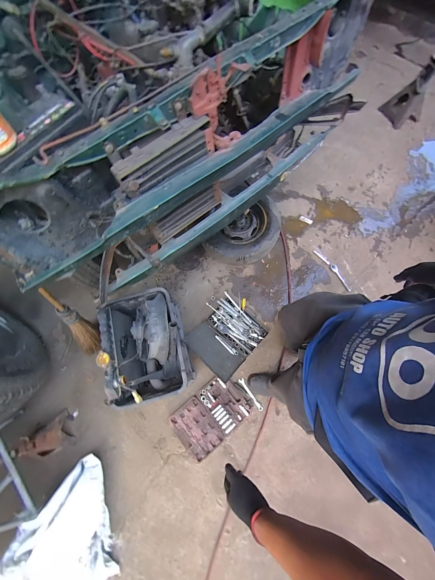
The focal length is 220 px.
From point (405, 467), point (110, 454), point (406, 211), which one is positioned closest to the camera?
point (405, 467)

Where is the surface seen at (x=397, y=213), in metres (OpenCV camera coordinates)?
(1.302, -0.553, 1.580)

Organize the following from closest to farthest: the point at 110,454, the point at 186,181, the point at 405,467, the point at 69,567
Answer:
the point at 405,467, the point at 186,181, the point at 69,567, the point at 110,454

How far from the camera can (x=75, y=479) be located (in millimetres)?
1046

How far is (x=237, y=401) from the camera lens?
1245 millimetres

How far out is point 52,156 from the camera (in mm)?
470

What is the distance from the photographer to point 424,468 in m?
0.164

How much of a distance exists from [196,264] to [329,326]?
3.713 feet

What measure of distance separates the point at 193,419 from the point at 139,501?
0.497 m

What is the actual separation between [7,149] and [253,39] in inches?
25.81

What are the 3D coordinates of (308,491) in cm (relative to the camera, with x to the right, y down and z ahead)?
(46.1, 102.2, 110.5)

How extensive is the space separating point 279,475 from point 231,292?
3.402 ft

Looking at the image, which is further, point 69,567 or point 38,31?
point 69,567

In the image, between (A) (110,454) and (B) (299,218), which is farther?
(B) (299,218)

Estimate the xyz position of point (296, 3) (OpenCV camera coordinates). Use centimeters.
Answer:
(28.2, -102.7, 78.2)

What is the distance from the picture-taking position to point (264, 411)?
1.241m

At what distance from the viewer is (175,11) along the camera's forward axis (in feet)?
2.498

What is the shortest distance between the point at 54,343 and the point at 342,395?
65.06 inches

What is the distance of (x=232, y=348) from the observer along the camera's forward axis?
1296 mm

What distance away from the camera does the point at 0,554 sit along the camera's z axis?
43.94 inches

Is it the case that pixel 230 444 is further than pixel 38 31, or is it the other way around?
pixel 230 444

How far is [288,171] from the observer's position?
1.010 metres

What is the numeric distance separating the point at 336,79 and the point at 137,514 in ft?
7.335
